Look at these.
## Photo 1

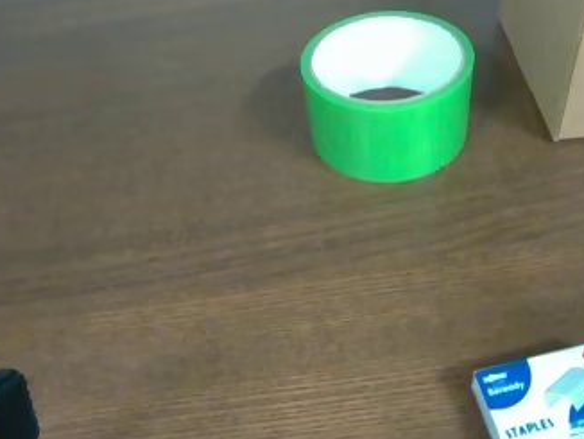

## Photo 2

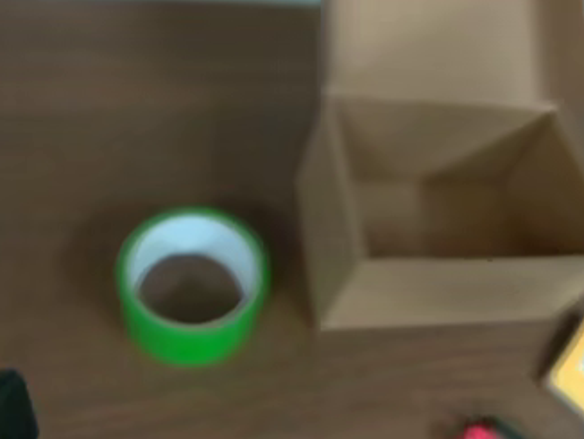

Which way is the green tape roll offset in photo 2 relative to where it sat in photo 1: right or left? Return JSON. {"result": "left"}
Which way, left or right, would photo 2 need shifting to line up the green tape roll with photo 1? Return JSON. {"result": "right"}
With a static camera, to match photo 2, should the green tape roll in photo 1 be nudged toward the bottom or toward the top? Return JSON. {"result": "toward the bottom"}
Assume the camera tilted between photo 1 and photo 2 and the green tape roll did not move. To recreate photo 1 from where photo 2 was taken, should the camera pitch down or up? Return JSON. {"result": "down"}
